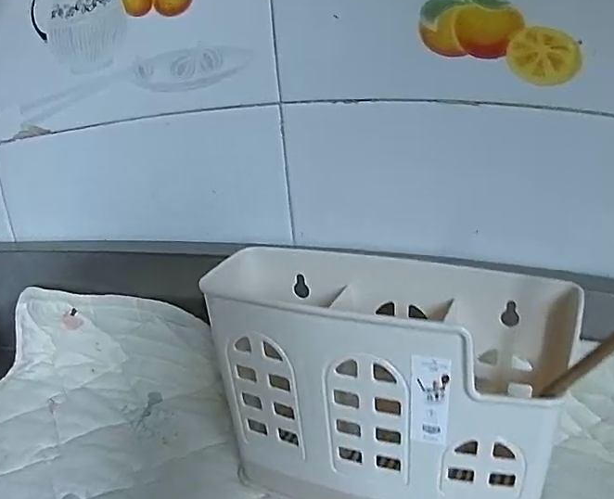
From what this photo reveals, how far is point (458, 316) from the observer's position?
0.30 m

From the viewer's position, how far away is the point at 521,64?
0.32 metres

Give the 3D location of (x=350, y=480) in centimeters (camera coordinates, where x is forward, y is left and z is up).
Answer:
(30.1, -2.4, -12.9)

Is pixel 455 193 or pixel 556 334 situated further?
pixel 455 193

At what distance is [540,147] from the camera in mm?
335

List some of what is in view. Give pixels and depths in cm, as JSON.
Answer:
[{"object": "holder", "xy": [390, 390], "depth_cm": 26.6}]

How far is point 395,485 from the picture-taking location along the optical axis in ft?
0.94

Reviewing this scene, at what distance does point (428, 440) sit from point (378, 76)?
0.23 meters

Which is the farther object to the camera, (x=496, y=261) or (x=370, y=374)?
(x=496, y=261)

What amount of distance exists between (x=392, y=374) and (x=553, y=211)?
168mm

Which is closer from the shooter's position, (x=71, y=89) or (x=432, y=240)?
(x=432, y=240)

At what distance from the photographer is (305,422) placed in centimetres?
30.0

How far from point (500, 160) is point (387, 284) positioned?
0.375 ft

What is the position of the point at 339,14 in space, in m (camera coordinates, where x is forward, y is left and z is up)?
(0.354, -0.020, 0.156)

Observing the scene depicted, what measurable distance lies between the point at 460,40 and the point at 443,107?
0.05 meters

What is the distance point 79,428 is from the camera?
420 mm

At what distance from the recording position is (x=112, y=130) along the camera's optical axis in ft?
1.50

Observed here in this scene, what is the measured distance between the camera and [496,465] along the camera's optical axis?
26.1cm
